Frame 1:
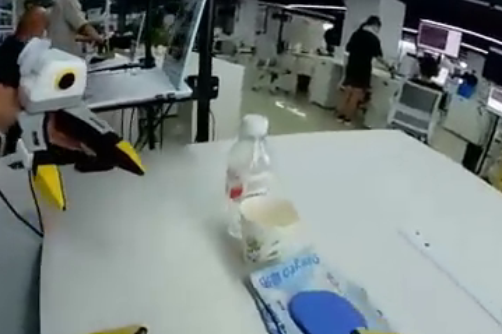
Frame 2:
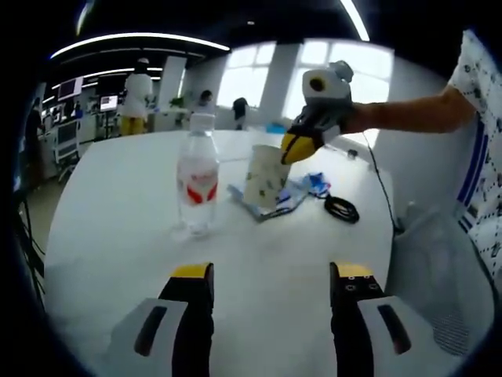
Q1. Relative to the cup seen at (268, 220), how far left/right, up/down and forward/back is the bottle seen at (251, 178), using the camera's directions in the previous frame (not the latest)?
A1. Left by 2.1 cm / up by 5.2 cm / forward by 2.8 cm

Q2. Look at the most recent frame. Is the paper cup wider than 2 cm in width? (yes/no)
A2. Yes

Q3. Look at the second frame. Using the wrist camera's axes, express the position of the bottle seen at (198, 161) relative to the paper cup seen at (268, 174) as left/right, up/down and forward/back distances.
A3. Left by 8.4 cm / up by 1.4 cm / back by 3.2 cm

